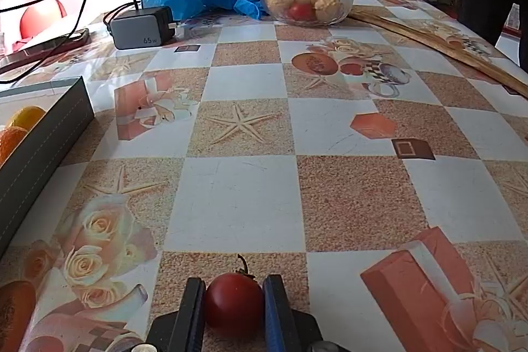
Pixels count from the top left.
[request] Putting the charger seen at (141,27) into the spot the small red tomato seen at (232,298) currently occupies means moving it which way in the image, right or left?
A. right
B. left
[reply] A
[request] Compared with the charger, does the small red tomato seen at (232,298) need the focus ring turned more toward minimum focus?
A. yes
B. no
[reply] A
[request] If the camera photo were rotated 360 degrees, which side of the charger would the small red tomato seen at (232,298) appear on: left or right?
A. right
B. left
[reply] A
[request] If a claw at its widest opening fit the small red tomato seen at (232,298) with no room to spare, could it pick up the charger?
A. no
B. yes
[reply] A
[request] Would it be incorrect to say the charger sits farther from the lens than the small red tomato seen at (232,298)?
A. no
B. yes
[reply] A
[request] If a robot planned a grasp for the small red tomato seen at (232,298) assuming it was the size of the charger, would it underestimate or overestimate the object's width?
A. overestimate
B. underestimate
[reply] A
